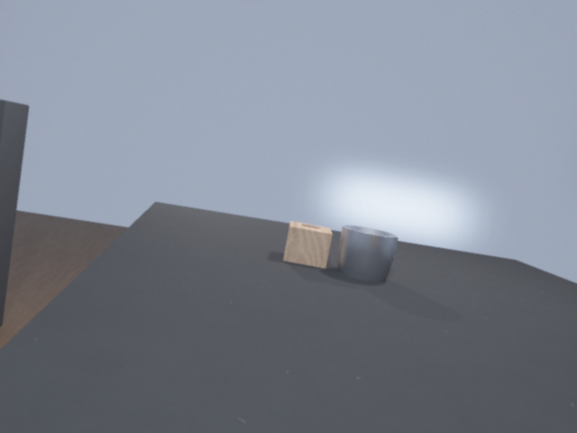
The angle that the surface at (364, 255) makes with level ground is 86 deg.
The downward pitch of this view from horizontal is 6 deg.
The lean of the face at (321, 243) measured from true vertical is 0 deg.
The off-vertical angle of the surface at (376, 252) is 2 deg.
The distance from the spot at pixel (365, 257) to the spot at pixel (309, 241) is 0.104 metres.
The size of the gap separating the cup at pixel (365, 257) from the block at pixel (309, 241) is 0.015 metres.
